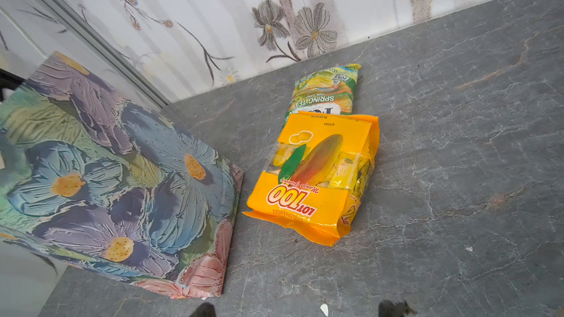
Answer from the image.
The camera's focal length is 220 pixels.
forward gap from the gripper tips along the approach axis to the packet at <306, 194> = 17.8cm
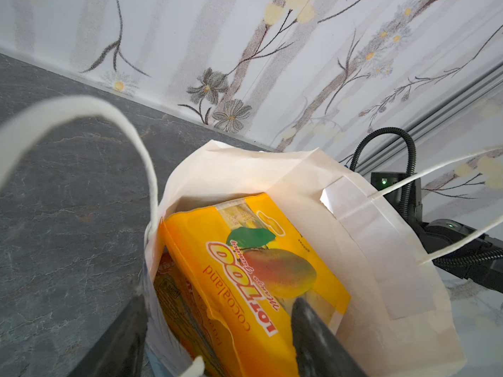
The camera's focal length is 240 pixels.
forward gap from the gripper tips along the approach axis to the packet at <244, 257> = 7.7cm
